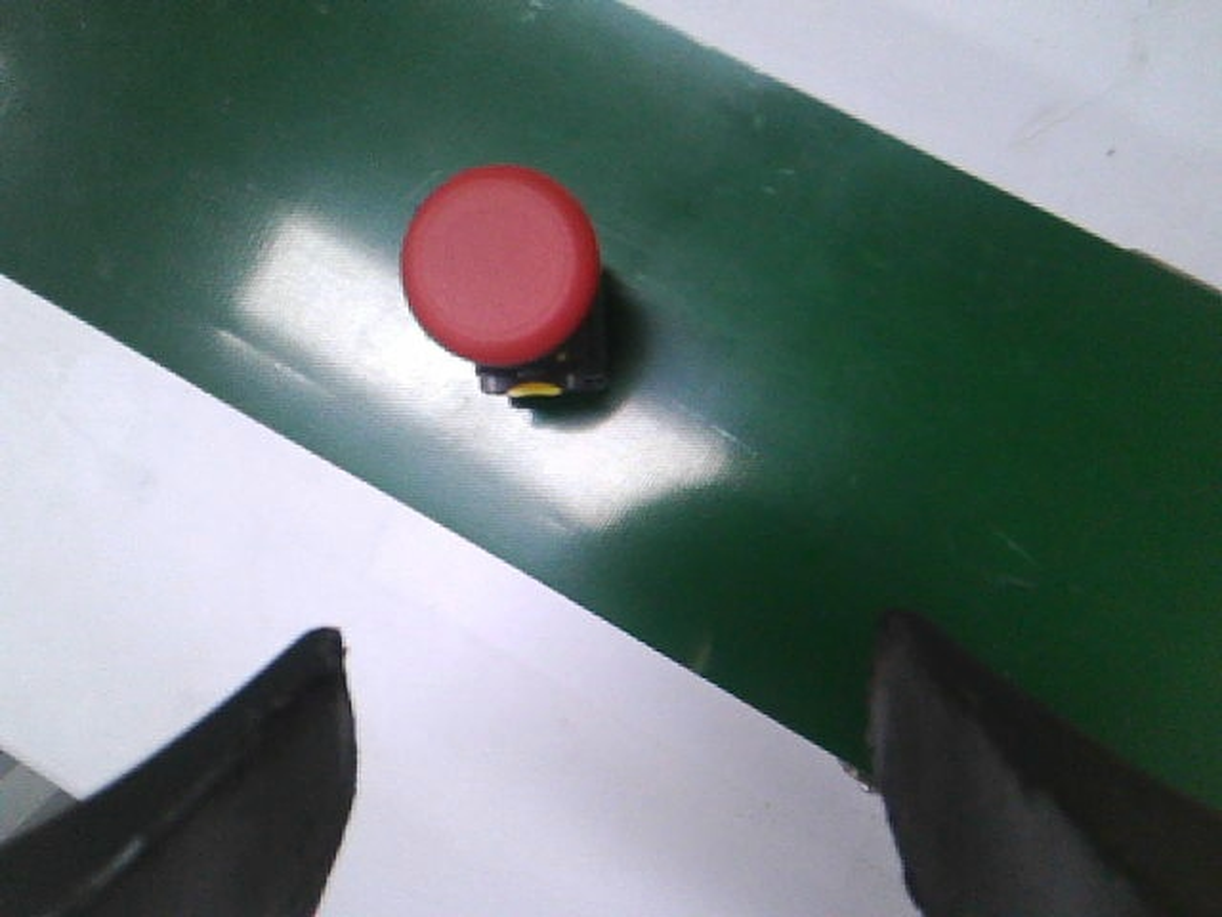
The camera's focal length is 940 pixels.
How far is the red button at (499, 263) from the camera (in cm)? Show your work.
Actual size ~ 3.8 cm
Edges: (413, 220), (589, 308)
Size in the image = sqrt((589 - 413)**2 + (308 - 220)**2) = 197 px
Distance from the camera = focal length * actual size / size in the image = 940 * 3.8 / 197 = 18.1 cm
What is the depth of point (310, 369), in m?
0.256
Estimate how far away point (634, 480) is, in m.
0.246
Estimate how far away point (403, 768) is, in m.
0.317
